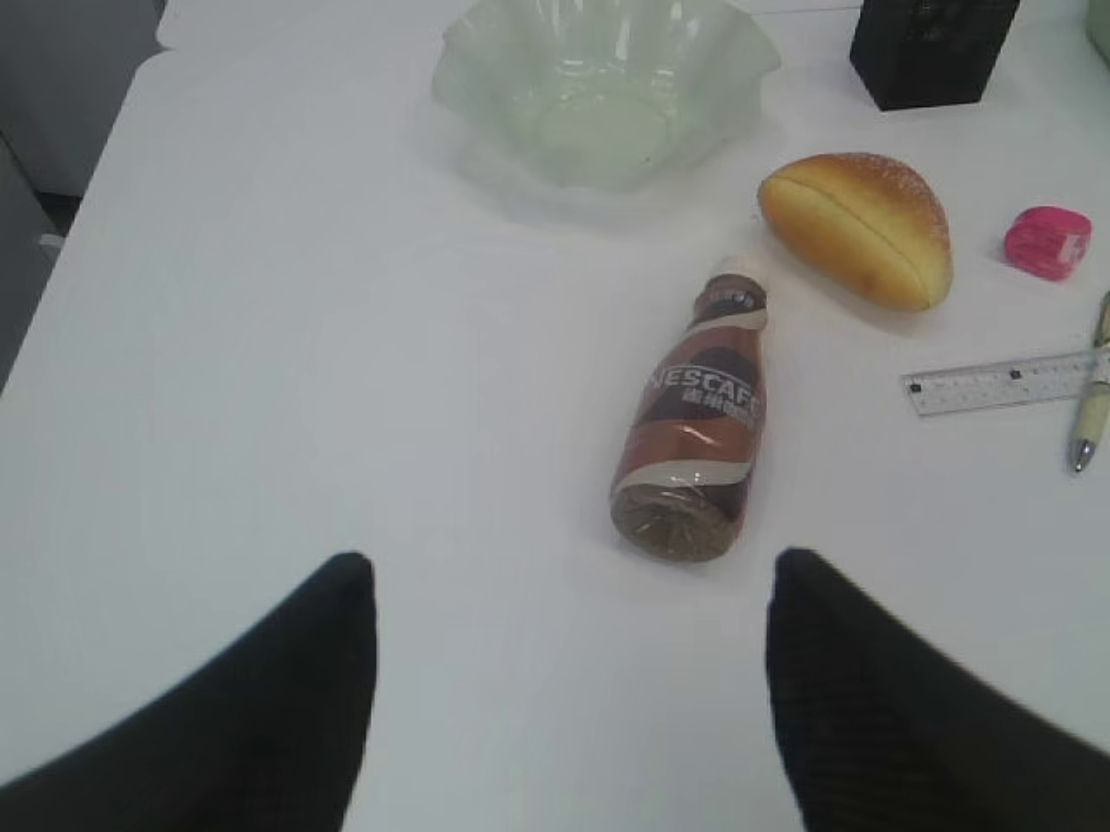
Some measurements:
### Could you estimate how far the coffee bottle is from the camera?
0.348 meters

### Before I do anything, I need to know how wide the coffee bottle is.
0.054 meters

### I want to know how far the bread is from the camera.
0.447 meters

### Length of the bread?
0.104 meters

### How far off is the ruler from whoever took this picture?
0.441 meters

